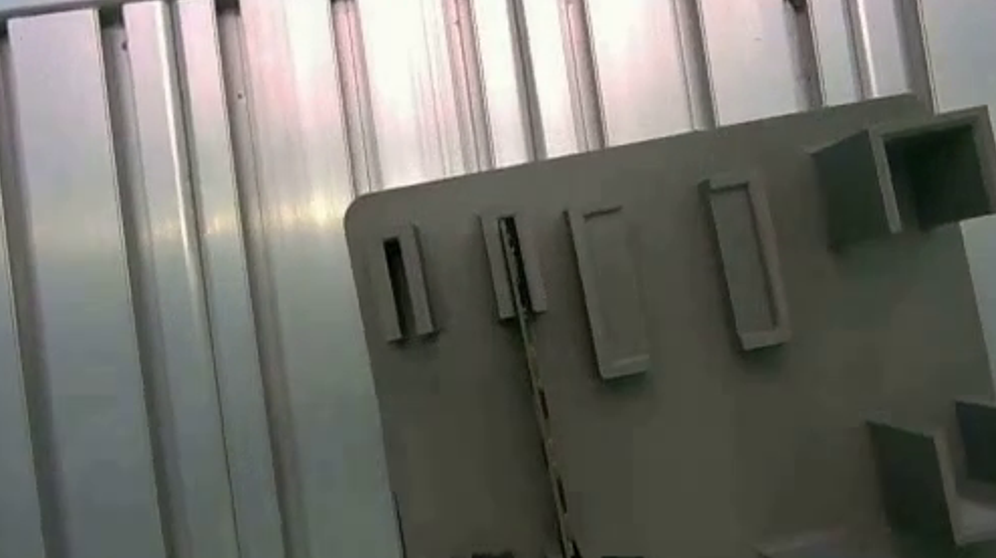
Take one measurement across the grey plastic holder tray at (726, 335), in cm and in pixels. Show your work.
True span ≈ 20.5 cm
Edges: (392, 473), (987, 364)
Span in pixels = √((987 − 392)² + (473 − 364)²) = 605 px
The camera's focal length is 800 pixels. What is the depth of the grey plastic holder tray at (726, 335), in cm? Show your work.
Distance from the camera = focal length × true span ÷ span in pixels = 800 × 20.5 ÷ 605 = 27.1 cm
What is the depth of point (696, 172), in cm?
27.1
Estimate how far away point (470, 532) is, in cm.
26.4
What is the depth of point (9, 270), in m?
0.271
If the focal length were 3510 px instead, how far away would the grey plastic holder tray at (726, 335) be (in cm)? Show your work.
Distance from the camera = focal length × true span ÷ span in pixels = 3510 × 20.5 ÷ 605 = 118.9 cm
